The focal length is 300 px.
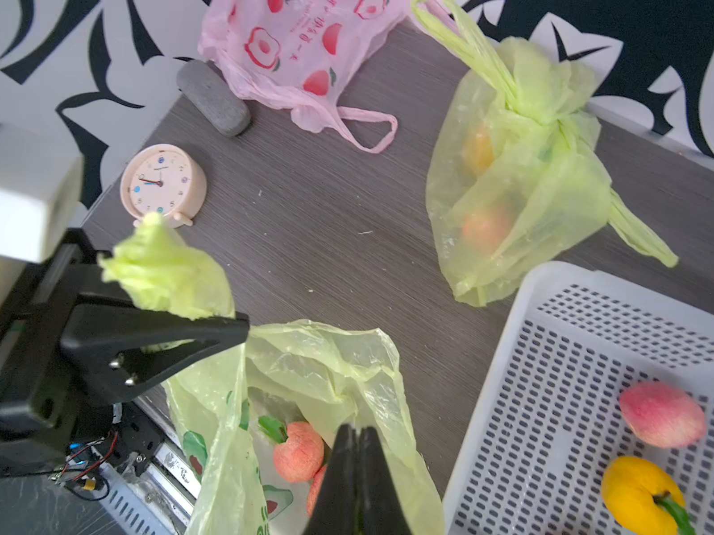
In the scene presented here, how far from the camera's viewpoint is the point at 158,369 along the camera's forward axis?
0.561 ft

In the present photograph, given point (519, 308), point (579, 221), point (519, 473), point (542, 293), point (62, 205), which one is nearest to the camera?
point (62, 205)

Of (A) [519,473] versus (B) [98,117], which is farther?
(B) [98,117]

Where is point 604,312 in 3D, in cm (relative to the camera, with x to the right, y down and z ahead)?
(27.7, 4.7, 32.5)

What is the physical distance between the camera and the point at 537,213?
281mm

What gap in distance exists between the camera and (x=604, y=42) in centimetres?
39.4

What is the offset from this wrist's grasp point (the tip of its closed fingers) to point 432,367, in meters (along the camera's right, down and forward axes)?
(0.098, 0.074, 0.305)

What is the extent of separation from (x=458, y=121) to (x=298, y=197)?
0.25 meters

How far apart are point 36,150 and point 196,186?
416 mm

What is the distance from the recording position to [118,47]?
1.660 feet

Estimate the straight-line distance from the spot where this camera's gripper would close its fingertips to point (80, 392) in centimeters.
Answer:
15.4

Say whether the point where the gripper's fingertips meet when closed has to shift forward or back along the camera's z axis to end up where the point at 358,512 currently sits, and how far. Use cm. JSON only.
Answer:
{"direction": "back", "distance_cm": 3.2}

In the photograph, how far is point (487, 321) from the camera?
1.314 feet

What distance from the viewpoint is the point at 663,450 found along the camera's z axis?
0.34 meters

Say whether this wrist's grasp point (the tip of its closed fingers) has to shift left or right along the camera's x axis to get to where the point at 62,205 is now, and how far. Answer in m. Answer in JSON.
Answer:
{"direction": "left", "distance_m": 0.107}

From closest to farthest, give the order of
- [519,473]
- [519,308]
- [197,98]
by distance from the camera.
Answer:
1. [519,308]
2. [519,473]
3. [197,98]

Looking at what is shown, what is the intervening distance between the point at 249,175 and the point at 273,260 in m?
0.14

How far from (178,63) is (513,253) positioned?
26.66 inches

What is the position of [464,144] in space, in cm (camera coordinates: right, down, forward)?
(13.7, -14.6, 37.6)

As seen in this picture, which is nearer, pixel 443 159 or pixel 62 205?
pixel 62 205

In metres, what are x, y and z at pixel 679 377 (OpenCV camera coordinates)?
(0.385, 0.123, 0.343)

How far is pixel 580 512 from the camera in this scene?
1.114 feet

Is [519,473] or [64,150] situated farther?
[519,473]

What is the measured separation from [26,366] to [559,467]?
48.0 centimetres

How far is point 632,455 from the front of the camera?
34.3 centimetres

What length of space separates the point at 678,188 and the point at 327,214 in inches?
19.74

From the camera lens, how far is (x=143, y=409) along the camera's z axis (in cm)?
44.1
